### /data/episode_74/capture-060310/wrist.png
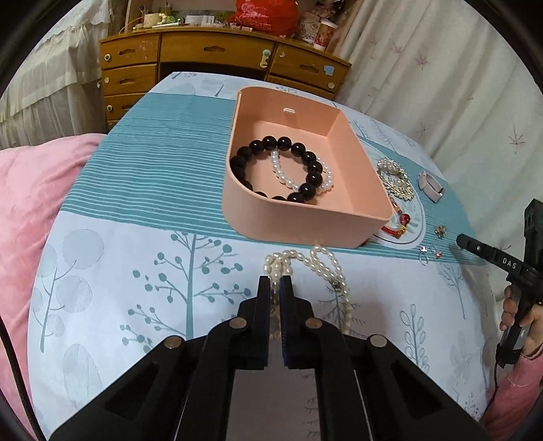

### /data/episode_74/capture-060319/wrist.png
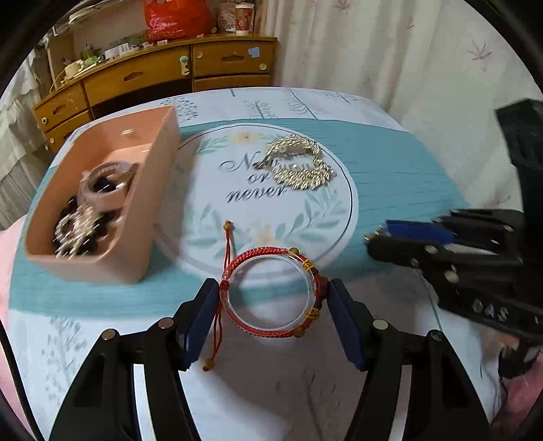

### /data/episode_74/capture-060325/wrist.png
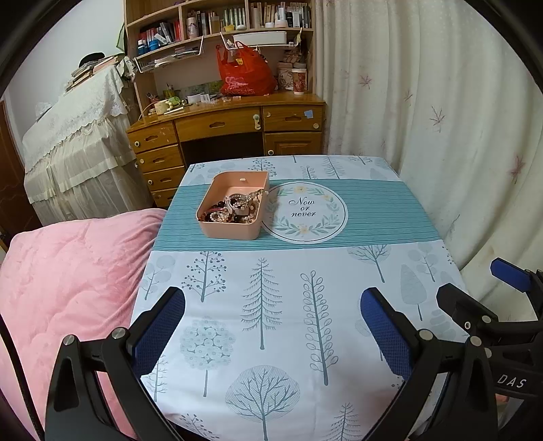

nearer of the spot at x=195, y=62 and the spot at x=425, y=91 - the spot at x=425, y=91
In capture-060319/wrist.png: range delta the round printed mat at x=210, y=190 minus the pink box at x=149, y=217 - 3.5 cm
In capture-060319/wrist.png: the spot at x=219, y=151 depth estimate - 20.7 cm
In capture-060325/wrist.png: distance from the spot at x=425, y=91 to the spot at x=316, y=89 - 92.2 cm
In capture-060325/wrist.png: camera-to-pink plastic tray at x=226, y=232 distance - 39.9 cm
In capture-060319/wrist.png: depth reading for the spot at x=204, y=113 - 25.4 cm
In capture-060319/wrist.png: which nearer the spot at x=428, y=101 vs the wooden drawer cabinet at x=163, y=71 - the spot at x=428, y=101
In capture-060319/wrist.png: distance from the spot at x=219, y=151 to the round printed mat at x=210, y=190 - 5.8 cm
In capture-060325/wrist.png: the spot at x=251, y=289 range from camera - 33.5 cm
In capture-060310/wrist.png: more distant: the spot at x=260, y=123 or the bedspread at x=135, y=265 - the spot at x=260, y=123
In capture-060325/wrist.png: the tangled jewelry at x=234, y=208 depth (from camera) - 42.3 cm
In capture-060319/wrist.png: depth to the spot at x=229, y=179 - 18.5 cm
